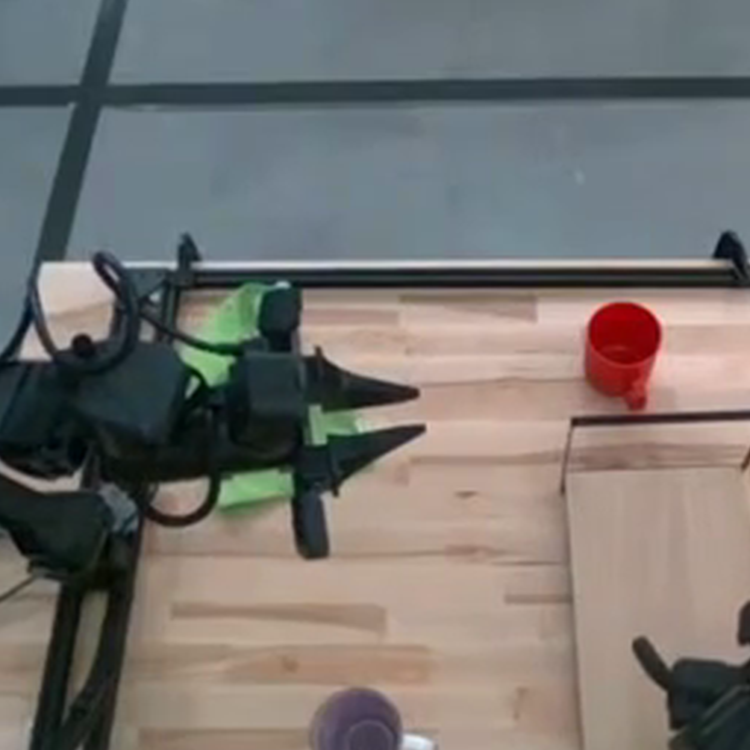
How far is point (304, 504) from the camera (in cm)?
59.5
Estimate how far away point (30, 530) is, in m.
0.872
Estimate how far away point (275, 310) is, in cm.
64.6
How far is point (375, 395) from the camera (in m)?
0.659
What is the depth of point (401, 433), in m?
0.646
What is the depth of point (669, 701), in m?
0.717
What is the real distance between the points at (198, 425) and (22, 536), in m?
0.387
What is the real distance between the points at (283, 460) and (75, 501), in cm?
37.8
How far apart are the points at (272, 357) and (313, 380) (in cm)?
7.0
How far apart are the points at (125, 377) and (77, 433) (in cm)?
6.8
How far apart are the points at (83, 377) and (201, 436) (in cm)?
9.2
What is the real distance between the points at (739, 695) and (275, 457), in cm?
34.8
